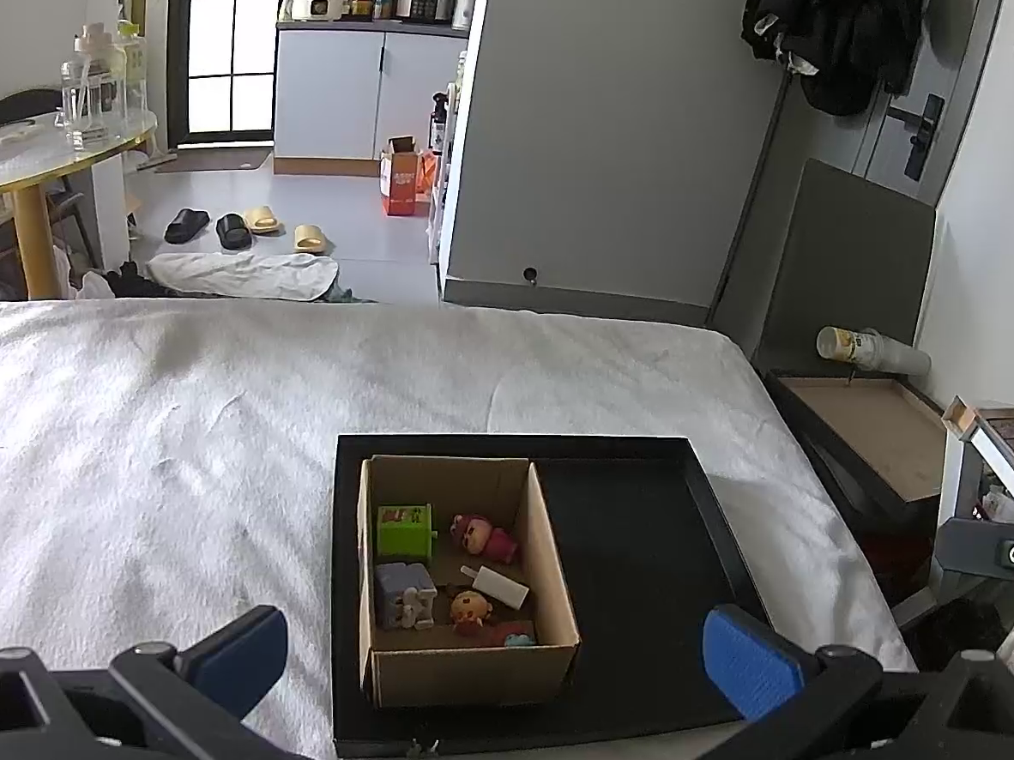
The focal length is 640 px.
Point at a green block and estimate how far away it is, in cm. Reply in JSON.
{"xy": [406, 531], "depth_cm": 52.9}
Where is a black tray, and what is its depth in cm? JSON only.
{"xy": [645, 552], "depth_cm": 62.5}
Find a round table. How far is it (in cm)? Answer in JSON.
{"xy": [17, 161], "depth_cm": 73.3}
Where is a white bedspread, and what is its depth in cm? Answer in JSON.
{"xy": [103, 435], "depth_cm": 64.4}
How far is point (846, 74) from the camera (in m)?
1.103
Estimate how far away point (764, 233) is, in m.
1.689
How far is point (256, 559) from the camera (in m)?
0.546
